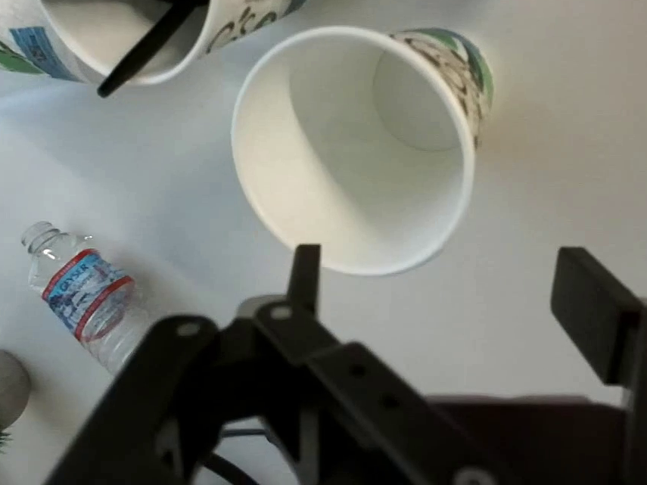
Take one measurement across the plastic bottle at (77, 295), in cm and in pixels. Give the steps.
True span ≈ 5.1 cm
Edge pixels: (57, 316), (111, 262)
Span in the image = sqrt((111 - 57)^2 + (316 - 262)^2) = 76 px
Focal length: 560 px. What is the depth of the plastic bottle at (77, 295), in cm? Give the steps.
Distance = focal length * true span / span in the image = 560 * 5.1 / 76 = 37.6 cm
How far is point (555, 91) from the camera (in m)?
0.256
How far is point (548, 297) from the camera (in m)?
0.297
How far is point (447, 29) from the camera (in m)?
0.265
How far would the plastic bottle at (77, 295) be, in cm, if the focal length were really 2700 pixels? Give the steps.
Distance = focal length * true span / span in the image = 2700 * 5.1 / 76 = 181.2 cm
